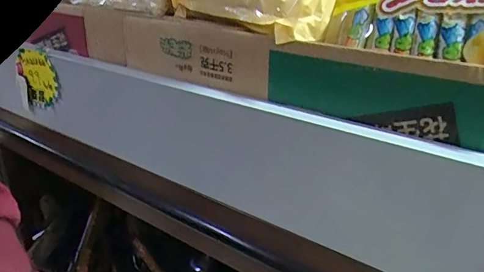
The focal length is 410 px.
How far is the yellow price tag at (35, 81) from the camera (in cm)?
74.3
